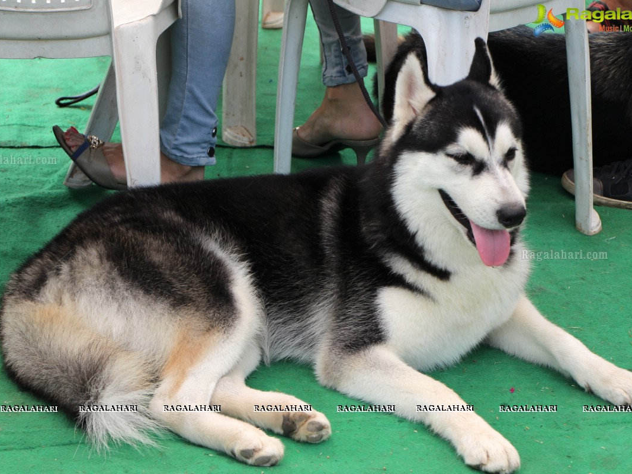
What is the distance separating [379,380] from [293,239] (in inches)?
25.0

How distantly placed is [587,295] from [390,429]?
50.1 inches

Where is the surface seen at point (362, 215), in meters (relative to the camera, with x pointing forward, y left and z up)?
(2.63, -0.17, 0.08)

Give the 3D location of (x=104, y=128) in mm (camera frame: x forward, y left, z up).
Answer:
(3956, 1179, 603)

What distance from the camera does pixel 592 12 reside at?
486 centimetres

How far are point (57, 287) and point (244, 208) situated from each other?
2.40 ft

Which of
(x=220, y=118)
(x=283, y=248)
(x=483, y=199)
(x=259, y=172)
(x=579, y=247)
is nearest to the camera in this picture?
(x=483, y=199)

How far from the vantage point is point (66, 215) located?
3.66 meters

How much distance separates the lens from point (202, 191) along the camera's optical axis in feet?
8.93

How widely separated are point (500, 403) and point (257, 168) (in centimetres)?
225

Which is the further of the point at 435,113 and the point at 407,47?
the point at 407,47

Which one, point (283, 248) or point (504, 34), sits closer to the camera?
point (283, 248)

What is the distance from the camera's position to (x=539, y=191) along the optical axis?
409 centimetres

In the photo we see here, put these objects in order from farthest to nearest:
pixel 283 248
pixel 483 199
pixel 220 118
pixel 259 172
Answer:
1. pixel 220 118
2. pixel 259 172
3. pixel 283 248
4. pixel 483 199

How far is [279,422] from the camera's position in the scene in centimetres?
226

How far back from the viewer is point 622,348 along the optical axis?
8.94 ft

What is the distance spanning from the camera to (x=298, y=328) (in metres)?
2.67

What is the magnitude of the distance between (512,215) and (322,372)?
0.88 metres

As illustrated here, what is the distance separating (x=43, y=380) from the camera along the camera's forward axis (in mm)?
2191

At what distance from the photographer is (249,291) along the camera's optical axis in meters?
2.57

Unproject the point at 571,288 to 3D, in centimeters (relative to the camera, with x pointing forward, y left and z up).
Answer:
(315, -113, -23)

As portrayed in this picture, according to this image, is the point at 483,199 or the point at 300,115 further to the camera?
the point at 300,115

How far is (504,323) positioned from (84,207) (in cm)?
225
